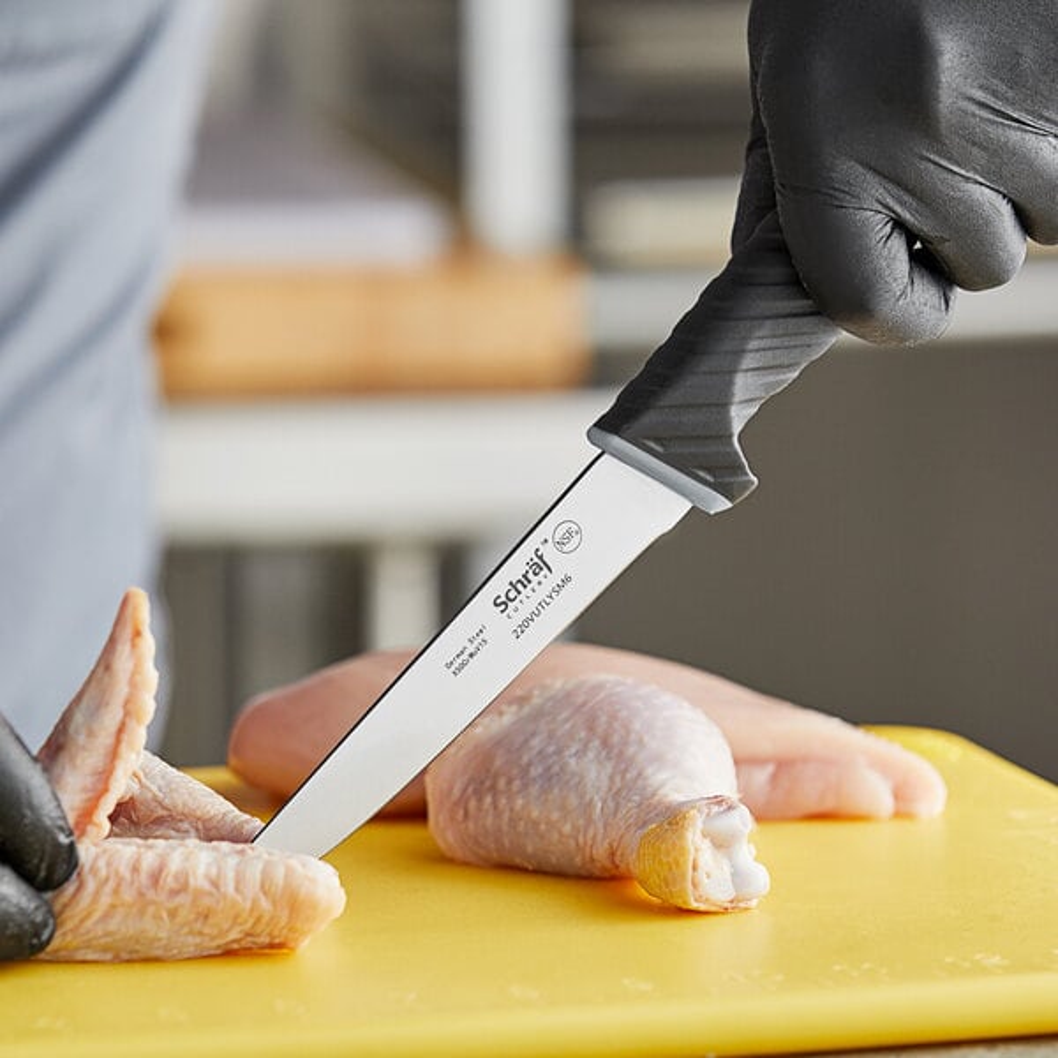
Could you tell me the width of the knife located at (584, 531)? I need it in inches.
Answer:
1.0 in
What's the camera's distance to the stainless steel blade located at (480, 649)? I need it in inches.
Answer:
32.8 in
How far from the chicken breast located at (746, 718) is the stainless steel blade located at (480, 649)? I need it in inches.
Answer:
4.8 in
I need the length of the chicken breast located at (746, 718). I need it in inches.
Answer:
8.1 in
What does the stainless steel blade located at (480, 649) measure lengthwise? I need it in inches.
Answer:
5.5 in
